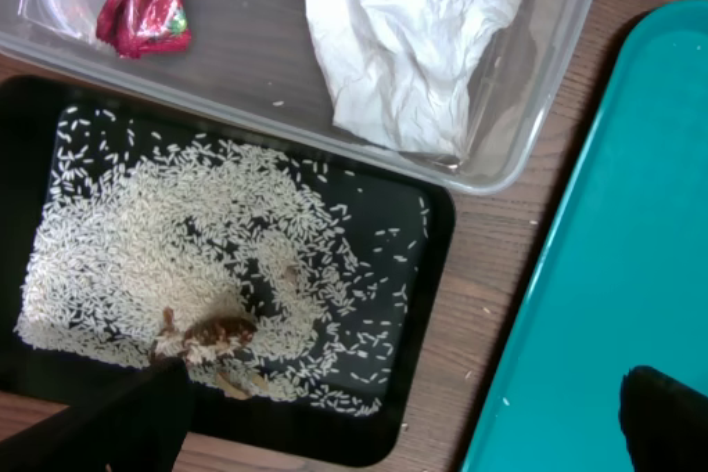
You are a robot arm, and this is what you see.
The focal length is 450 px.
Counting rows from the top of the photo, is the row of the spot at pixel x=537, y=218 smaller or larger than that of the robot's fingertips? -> Smaller.
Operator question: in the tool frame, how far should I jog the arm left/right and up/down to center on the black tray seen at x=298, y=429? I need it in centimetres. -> 7.7 centimetres to the left, 19.7 centimetres down.
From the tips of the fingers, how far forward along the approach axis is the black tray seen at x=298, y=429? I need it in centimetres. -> 14.9 centimetres.
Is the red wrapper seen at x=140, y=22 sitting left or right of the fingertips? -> Left.
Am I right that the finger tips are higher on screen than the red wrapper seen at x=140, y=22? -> No.
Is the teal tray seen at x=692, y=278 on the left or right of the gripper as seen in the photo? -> Right.
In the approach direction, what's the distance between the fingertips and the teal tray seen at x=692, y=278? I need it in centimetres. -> 19.1 centimetres.
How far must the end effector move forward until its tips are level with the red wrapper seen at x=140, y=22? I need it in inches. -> 8.4 inches.
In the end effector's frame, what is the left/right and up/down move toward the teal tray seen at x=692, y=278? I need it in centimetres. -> 19.7 centimetres to the right, 9.8 centimetres down.
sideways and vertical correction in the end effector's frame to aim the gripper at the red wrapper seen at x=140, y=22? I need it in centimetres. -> 15.6 centimetres to the left, 6.3 centimetres up.
